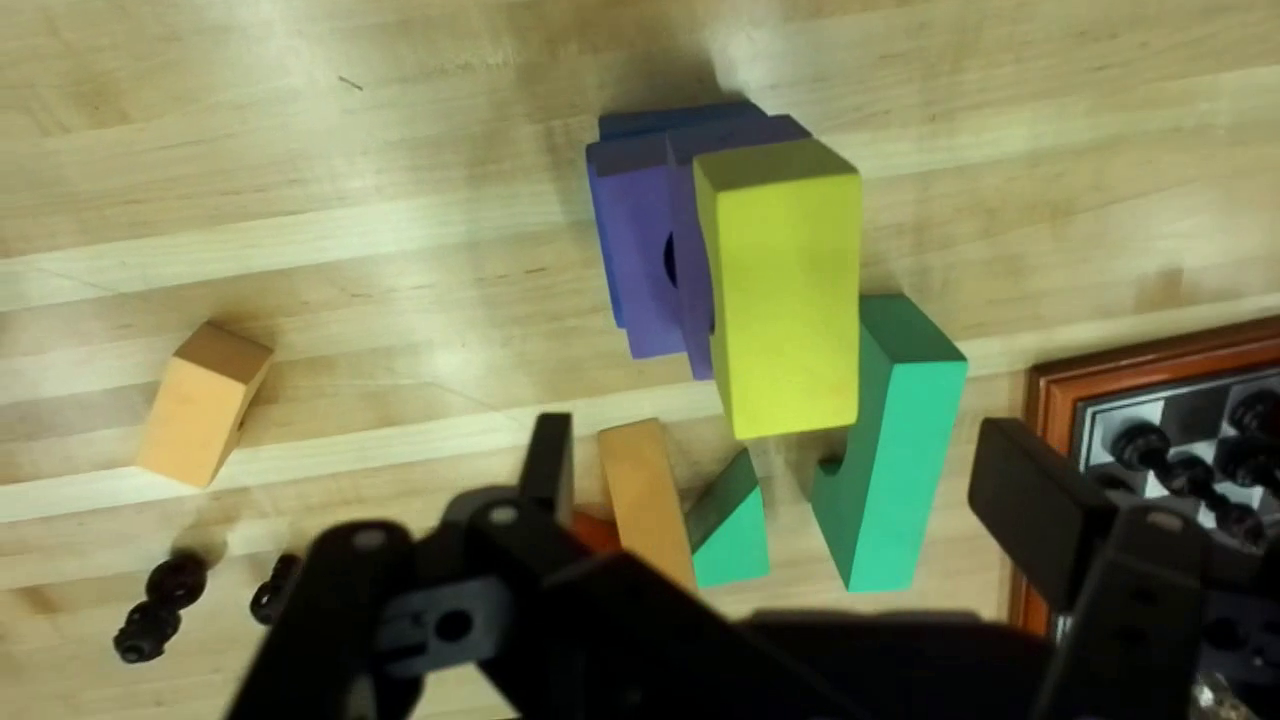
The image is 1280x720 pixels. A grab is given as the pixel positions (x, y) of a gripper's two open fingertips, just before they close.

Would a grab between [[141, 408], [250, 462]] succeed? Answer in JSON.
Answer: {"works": true}

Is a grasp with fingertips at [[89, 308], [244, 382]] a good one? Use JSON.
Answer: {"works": false, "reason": "finger_hits_object"}

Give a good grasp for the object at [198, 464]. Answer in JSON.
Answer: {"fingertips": [[154, 374], [269, 418]]}

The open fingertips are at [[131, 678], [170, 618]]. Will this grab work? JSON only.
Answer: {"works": false, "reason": "finger_hits_object"}

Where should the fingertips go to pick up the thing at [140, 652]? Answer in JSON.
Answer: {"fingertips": [[118, 584], [202, 631]]}

